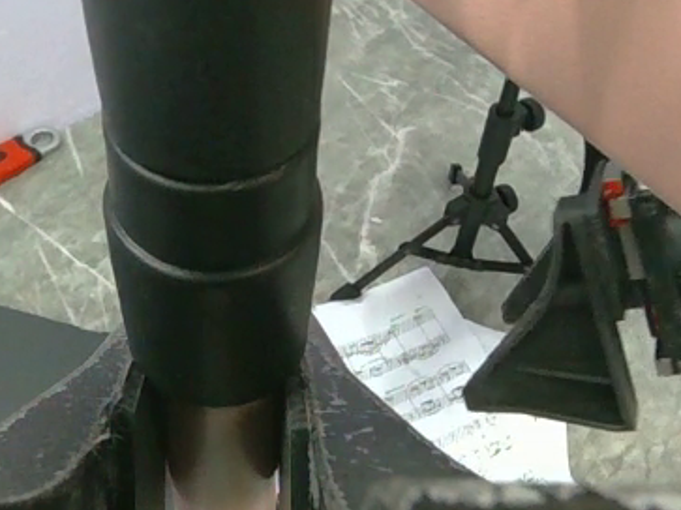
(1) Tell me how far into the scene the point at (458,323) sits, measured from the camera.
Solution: 59 cm
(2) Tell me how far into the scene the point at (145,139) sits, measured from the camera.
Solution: 8 cm
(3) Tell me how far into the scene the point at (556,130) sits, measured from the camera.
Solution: 74 cm
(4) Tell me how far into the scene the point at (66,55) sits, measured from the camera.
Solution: 66 cm
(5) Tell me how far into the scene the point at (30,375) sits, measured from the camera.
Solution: 50 cm
